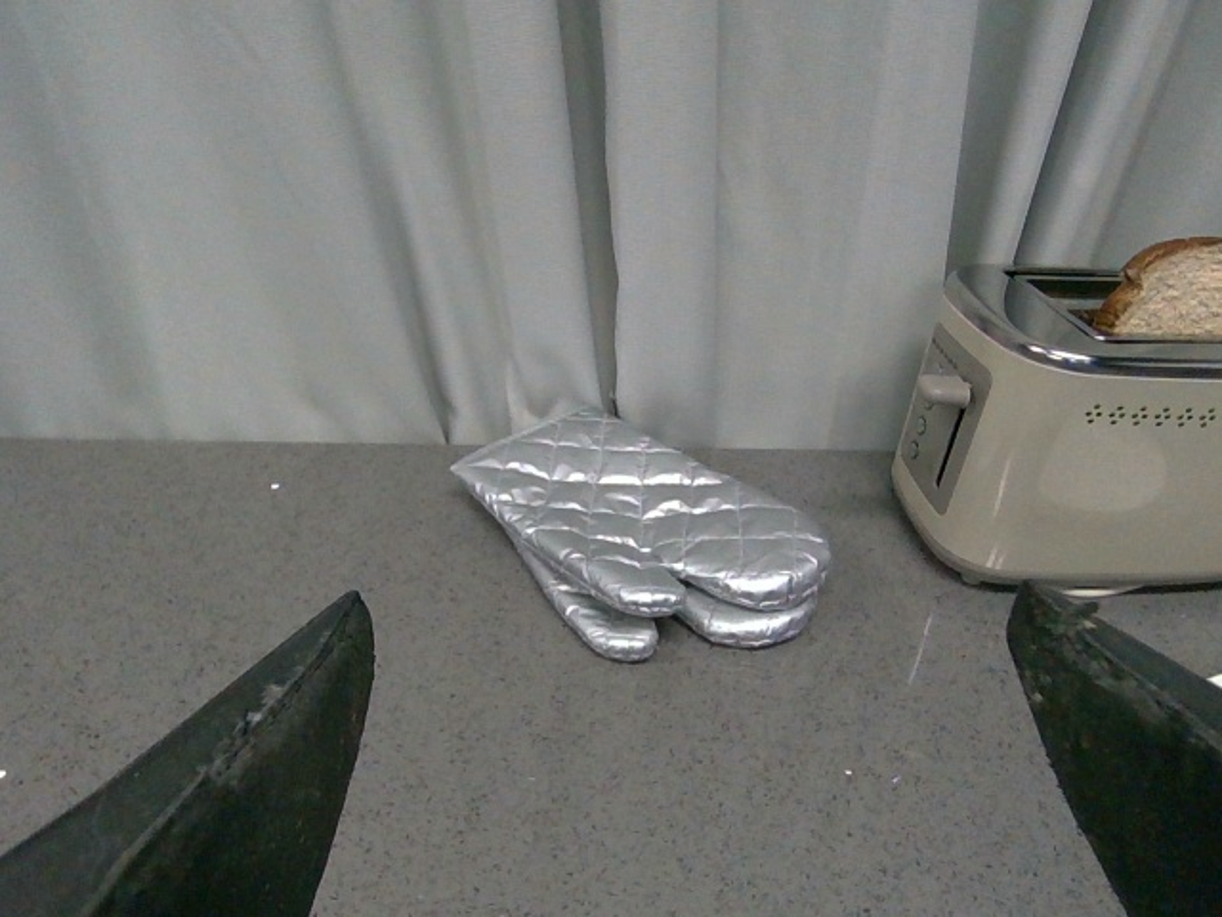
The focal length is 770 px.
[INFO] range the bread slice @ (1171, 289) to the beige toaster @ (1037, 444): 5 inches
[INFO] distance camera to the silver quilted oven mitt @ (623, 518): 21 inches
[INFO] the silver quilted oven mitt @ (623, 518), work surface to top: 2 inches
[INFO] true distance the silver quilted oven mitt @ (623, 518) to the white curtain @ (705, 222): 9 inches
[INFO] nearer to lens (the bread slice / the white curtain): the bread slice
